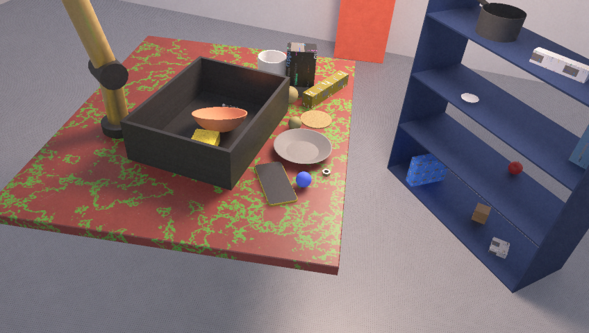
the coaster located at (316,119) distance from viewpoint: 4.6 ft
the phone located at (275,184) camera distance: 3.8 ft
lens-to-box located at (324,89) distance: 4.8 ft
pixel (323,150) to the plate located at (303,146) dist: 0.2 ft
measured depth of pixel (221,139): 4.3 ft
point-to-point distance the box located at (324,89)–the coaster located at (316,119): 0.4 ft
